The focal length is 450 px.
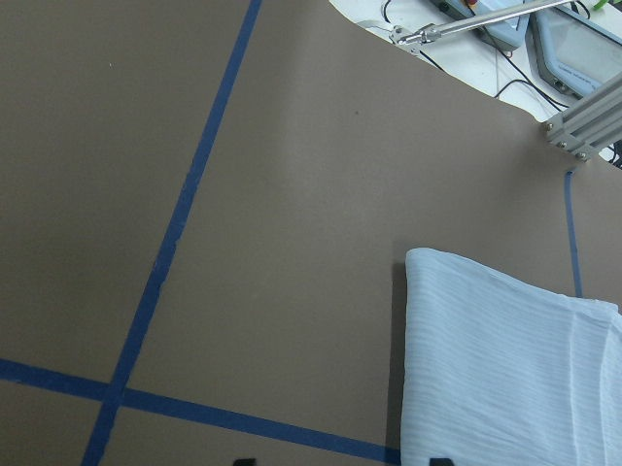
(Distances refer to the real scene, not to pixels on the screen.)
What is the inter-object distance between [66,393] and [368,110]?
1.112 feet

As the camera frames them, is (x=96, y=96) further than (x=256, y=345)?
Yes

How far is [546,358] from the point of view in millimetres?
408

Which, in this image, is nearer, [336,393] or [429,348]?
[336,393]

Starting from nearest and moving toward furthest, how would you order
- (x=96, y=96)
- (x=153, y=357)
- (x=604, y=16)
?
(x=153, y=357)
(x=96, y=96)
(x=604, y=16)

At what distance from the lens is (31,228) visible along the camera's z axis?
27.2 centimetres

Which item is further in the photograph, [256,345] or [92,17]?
[92,17]

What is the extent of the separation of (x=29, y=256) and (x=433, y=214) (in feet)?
1.053

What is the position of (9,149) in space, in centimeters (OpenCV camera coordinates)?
(-19.0, -5.4, 28.4)

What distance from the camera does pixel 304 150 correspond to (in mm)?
384

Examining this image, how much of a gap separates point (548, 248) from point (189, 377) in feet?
1.254

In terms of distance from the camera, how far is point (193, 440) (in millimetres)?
265

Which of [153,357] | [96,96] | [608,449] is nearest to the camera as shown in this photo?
[153,357]

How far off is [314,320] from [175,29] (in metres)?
0.264

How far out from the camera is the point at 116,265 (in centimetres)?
28.4

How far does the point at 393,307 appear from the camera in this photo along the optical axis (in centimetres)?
36.1

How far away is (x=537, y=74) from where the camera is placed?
0.814m

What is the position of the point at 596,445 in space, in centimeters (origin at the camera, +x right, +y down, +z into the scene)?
(24.6, 18.1, 38.7)

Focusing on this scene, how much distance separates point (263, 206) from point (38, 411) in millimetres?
192

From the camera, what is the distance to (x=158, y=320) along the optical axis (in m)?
0.283

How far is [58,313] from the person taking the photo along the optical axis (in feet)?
0.856

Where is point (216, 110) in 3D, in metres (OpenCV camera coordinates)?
(-0.076, -0.100, 0.361)

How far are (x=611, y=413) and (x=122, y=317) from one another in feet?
1.408
